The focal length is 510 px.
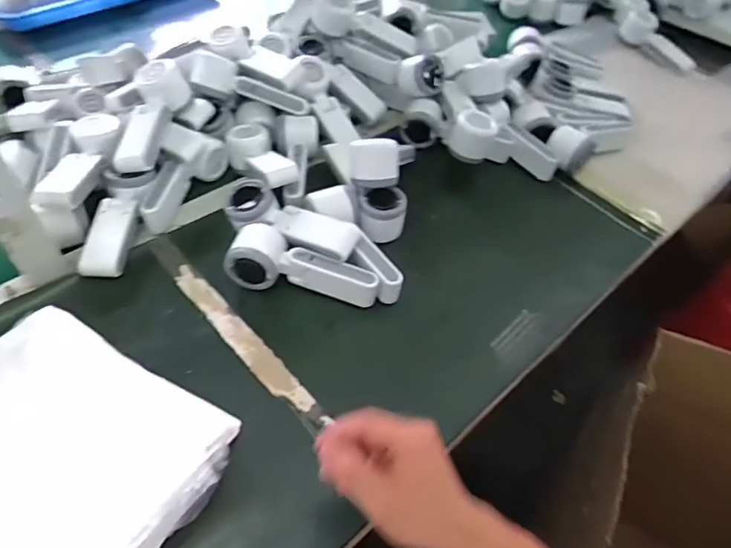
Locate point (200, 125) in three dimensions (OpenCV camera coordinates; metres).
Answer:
(-0.222, -0.199, 0.682)

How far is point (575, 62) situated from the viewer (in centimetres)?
89.9

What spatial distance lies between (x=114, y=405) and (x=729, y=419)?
3.256 feet

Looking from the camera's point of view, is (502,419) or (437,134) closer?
(437,134)

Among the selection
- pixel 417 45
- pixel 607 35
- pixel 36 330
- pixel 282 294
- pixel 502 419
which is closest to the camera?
pixel 36 330

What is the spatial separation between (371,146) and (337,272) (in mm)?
170

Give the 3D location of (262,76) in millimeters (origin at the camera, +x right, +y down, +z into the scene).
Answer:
(-141, -270, 695)

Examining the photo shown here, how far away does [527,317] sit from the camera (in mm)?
593

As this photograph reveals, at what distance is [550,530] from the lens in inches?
29.40

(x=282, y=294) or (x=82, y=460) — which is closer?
(x=82, y=460)

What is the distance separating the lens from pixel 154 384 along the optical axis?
0.462 m

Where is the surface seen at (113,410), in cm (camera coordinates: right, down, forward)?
(-22.0, 11.9, 44.3)

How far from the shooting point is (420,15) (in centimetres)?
83.1

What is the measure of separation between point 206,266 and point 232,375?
15.5 centimetres

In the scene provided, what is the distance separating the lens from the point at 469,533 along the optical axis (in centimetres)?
36.2

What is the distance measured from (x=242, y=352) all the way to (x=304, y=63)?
1.393 feet

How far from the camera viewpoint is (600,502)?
2.252 ft

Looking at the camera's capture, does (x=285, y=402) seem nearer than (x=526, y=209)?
Yes

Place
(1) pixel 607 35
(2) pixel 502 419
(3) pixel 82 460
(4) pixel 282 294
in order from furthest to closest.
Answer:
1. (1) pixel 607 35
2. (2) pixel 502 419
3. (4) pixel 282 294
4. (3) pixel 82 460

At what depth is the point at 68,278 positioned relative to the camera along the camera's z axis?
0.552 meters

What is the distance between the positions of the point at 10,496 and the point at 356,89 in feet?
2.117

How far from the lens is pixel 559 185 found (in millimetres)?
749

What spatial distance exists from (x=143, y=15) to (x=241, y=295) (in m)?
0.858
